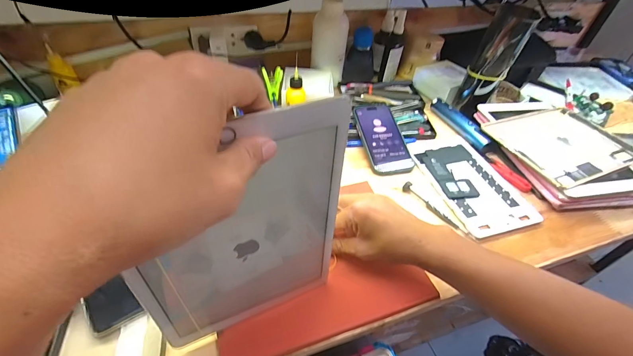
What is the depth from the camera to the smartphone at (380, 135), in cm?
55.6
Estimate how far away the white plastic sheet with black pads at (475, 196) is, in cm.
50.9
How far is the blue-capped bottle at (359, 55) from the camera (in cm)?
69.0
